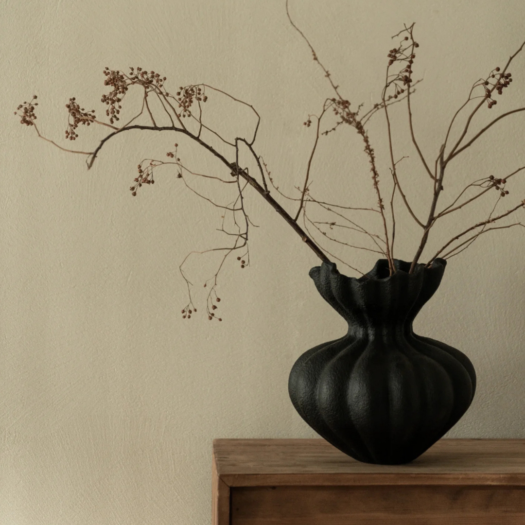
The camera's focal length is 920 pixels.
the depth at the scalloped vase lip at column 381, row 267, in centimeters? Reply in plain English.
The distance from the camera to the scalloped vase lip at column 381, row 267 is 138.0 cm.

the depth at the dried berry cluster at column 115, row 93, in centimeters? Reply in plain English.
The distance from the camera to the dried berry cluster at column 115, row 93 is 125.7 cm.

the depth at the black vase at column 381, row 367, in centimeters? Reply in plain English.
The distance from the camera to the black vase at column 381, row 367 is 127.5 cm.

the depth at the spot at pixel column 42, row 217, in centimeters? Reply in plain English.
The distance from the camera to the spot at pixel column 42, row 217 is 155.2 cm.

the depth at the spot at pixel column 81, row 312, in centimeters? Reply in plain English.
The distance from the camera to the spot at pixel column 81, row 312 is 154.8 cm.

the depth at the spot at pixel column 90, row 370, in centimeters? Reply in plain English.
The distance from the camera to the spot at pixel column 90, row 370 is 154.5 cm.

